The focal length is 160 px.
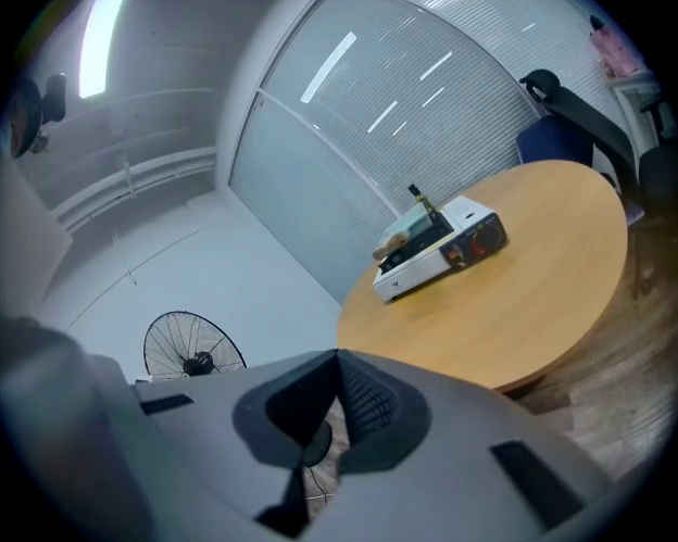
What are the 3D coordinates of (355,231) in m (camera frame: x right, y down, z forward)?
(0.128, -0.296, 1.213)

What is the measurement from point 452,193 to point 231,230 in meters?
2.047

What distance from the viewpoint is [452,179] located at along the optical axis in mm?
732

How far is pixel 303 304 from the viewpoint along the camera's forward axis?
161.0cm

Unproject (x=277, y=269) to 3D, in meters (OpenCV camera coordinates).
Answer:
(-0.644, -0.010, 1.657)

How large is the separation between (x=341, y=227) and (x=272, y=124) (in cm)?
102.9

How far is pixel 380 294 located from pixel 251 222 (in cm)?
181.0

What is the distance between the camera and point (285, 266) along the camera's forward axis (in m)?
1.705

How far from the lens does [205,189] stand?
5.550ft

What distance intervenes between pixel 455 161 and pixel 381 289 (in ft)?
2.842

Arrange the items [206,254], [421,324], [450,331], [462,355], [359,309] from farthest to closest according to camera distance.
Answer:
1. [206,254]
2. [359,309]
3. [421,324]
4. [450,331]
5. [462,355]

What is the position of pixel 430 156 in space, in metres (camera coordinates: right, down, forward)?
(0.509, -0.627, 0.721)

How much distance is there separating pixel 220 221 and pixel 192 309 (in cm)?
104.5

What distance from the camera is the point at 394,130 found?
28.32 inches

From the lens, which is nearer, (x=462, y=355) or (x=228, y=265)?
(x=462, y=355)

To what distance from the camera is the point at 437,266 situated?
12.70 inches

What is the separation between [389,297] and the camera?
0.414 meters

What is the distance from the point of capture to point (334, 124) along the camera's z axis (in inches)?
32.37

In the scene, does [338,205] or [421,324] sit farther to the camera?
[338,205]

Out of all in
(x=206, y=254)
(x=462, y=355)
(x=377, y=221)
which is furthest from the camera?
(x=206, y=254)

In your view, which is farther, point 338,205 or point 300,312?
point 300,312

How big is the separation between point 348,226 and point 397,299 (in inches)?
35.44

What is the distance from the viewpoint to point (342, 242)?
4.345 feet
